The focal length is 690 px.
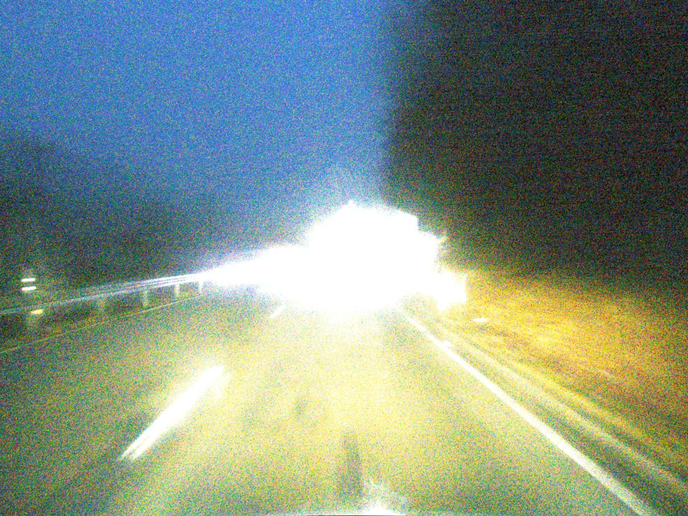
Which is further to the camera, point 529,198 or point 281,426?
point 529,198

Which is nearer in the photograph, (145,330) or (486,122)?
(145,330)

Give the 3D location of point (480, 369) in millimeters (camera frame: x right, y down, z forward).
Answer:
(1832, 1429, 9329)

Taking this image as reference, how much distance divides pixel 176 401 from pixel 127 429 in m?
1.01

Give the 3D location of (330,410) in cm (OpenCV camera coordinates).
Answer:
(-14, 142, 682)

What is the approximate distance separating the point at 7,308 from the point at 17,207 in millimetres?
38979

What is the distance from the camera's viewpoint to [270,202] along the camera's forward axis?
62.3 metres

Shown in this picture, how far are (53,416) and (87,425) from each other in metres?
0.68

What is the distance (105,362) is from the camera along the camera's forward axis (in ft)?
31.9

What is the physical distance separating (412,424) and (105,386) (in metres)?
3.72

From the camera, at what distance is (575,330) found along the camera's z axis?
419 inches

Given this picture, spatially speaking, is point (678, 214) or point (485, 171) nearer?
point (678, 214)

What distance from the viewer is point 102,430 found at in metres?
5.99

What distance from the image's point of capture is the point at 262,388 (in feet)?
25.3

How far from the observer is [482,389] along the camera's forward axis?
787cm

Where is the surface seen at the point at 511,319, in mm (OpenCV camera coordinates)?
(3260, 1136, 13520)

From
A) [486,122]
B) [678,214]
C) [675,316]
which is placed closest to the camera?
[675,316]

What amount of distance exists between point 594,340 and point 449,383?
2.73m

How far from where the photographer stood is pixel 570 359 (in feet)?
30.6

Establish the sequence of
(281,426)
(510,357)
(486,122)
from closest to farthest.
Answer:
1. (281,426)
2. (510,357)
3. (486,122)

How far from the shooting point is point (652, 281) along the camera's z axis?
10678mm

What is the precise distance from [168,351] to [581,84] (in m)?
11.4

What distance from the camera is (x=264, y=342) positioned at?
12043mm
